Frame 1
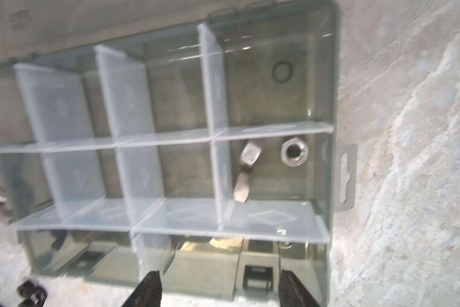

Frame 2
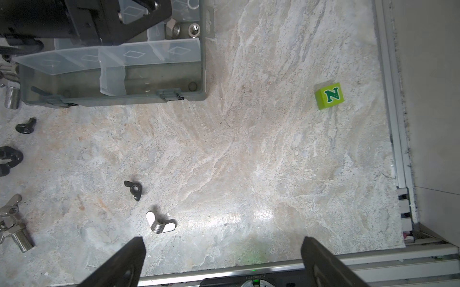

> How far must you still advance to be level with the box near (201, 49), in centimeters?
20.7 centimeters.
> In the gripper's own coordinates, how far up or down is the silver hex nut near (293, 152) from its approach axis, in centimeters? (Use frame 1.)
1.5 centimeters up.
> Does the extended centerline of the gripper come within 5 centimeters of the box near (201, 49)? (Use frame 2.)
No.
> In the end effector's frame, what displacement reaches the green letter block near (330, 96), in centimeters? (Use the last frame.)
16.8 centimeters right, then 5.1 centimeters up, then 19.4 centimeters forward.
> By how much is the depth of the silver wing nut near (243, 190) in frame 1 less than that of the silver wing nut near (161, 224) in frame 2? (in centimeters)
11.0 centimeters.
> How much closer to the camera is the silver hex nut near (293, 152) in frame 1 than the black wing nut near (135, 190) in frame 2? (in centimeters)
12.0 centimeters.
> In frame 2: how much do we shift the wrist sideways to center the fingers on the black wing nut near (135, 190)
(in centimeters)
15.7 centimeters left.
